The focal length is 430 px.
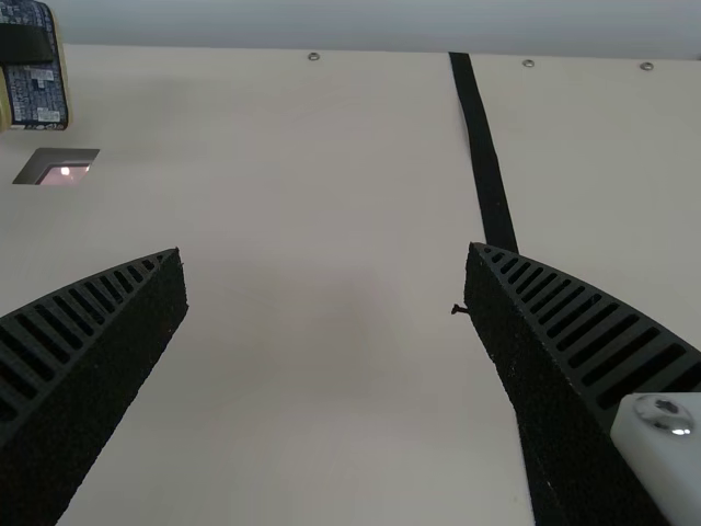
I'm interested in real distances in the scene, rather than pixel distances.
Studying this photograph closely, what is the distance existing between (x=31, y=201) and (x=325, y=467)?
34.6cm

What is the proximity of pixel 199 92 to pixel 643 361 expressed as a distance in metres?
0.504

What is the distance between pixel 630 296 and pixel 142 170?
1.407 feet

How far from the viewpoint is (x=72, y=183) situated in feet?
1.283

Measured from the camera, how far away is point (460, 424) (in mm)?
265

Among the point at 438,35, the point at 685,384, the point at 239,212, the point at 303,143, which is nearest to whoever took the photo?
the point at 685,384

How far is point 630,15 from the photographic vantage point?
1.718 ft

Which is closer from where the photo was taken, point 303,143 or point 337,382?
point 337,382

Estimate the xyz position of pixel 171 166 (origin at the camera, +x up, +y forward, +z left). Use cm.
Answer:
(9.1, 40.5, 17.0)

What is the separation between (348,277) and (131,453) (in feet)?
0.596

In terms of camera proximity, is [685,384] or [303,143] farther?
[303,143]

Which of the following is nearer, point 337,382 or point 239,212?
point 337,382

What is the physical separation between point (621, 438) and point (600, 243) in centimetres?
33.7

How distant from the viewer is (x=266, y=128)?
1.438ft

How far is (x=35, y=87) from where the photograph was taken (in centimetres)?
31.3

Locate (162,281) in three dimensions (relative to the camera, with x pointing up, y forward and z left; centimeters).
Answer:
(-0.5, 11.0, 4.8)

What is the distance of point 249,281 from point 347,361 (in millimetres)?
99

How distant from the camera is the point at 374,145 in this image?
0.423m

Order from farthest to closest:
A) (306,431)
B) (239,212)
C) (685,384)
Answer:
(239,212)
(306,431)
(685,384)

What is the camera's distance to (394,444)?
0.259 m

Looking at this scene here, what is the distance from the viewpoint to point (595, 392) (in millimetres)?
69

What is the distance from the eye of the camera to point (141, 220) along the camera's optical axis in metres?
0.365

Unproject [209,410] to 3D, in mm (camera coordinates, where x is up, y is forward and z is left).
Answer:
(-93, 270, 89)
